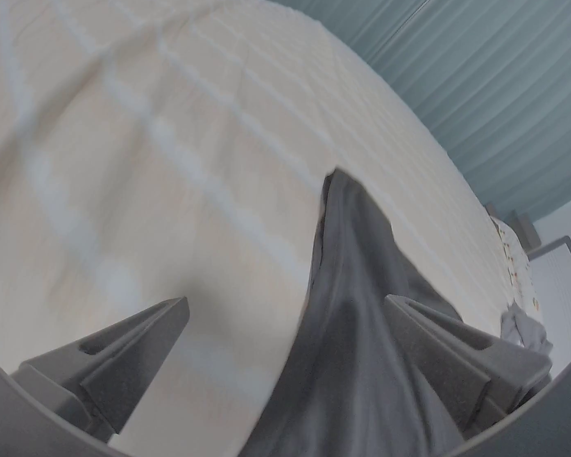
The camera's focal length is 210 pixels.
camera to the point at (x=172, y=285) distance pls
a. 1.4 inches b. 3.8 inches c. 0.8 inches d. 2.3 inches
b. 3.8 inches
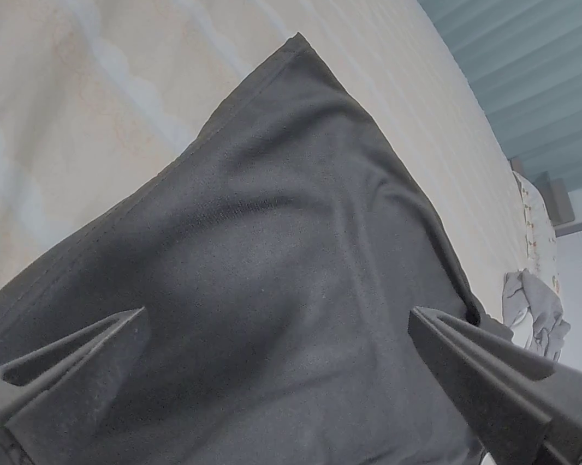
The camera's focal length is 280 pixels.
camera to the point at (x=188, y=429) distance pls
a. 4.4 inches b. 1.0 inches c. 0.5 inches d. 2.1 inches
a. 4.4 inches
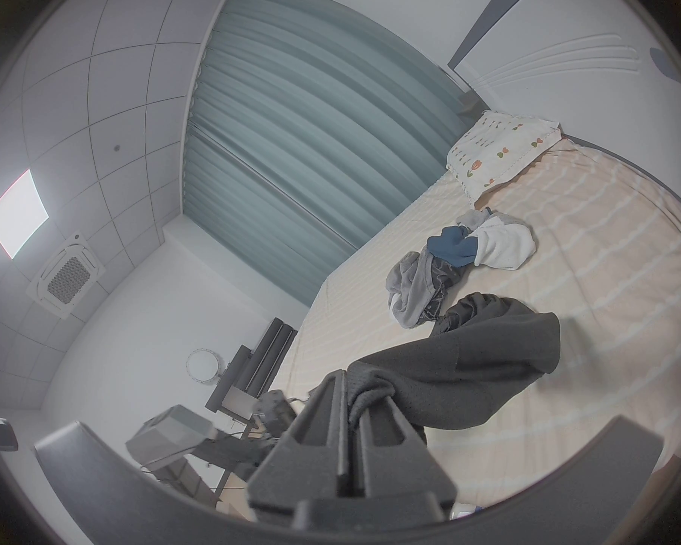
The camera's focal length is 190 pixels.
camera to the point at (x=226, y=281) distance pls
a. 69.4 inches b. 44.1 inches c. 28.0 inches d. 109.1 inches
d. 109.1 inches
